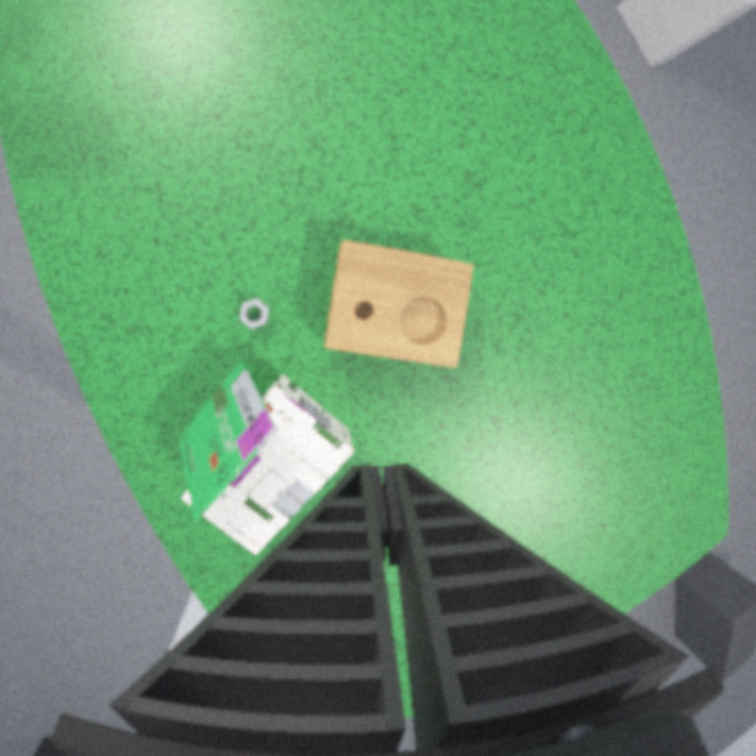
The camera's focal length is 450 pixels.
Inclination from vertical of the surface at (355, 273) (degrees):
90°
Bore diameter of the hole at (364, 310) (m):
0.014m
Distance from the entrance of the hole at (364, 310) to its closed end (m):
0.013m
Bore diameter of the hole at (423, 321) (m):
0.033m
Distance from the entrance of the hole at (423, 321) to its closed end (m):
0.007m
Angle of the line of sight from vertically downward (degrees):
12°
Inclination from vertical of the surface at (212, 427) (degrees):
26°
